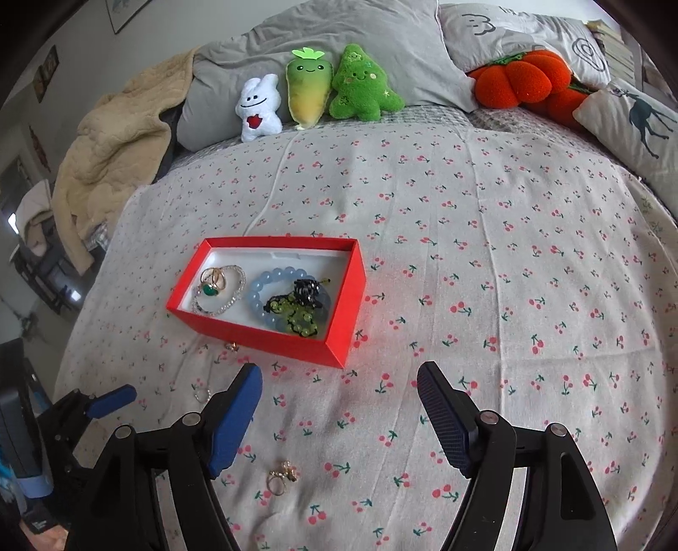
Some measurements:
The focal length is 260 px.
### Could you check which is nearer to the camera, the spot at [232, 346] or the red box at [271, 335]?
The red box

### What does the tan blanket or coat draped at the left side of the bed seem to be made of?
It seems to be made of a soft, fleecy fabric.

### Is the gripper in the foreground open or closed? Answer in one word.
Open

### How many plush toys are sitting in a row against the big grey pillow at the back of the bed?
There are three plush toys in a row against the grey pillow.

### Quick one: depth of point [147, 177]? Report lengths in inches.
23.8 inches

### Which is farther away in this picture, point [284, 175] or point [212, 326]?
Point [284, 175]

